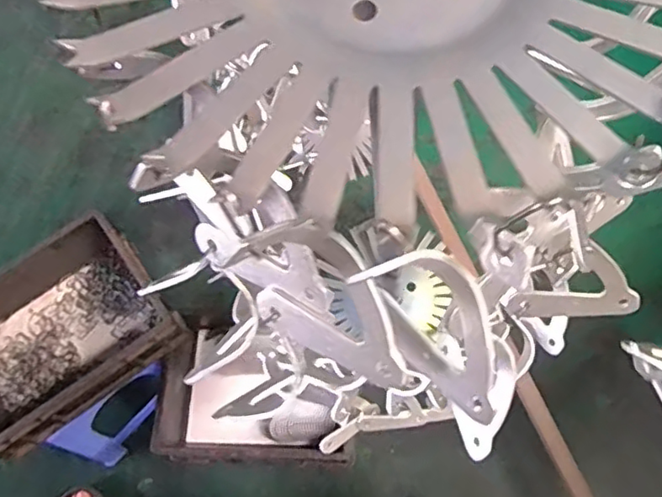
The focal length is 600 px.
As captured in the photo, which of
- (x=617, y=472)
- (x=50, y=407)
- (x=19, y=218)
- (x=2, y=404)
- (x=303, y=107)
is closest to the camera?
(x=303, y=107)

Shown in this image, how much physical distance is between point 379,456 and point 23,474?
0.692 meters

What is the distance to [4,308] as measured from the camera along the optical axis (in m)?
1.076

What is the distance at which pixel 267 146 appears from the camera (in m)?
0.170

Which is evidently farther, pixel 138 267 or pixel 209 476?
pixel 209 476

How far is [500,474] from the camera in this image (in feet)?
4.007

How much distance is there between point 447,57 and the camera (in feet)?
0.587

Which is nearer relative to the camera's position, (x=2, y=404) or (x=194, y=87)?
(x=194, y=87)

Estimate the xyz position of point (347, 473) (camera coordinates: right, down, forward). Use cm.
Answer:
(3.7, 44.5, 120.5)

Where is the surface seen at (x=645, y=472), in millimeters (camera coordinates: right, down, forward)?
(647, 459, 1193)

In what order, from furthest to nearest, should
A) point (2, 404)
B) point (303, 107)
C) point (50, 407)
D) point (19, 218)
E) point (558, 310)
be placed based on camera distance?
point (19, 218) > point (2, 404) > point (50, 407) > point (558, 310) > point (303, 107)

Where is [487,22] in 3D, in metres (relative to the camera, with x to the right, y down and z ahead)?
(0.049, -0.071, 0.183)

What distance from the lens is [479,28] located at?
183 millimetres

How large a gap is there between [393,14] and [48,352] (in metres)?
1.066

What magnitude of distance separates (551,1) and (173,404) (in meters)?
1.087

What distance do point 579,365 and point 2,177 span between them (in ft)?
4.764

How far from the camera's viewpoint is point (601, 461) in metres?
1.201

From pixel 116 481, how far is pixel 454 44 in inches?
50.09

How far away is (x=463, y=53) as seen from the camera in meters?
0.179

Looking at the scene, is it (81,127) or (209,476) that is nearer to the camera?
(209,476)

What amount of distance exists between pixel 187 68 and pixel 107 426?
44.17 inches

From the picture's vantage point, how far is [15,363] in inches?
42.67

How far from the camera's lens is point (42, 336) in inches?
43.32
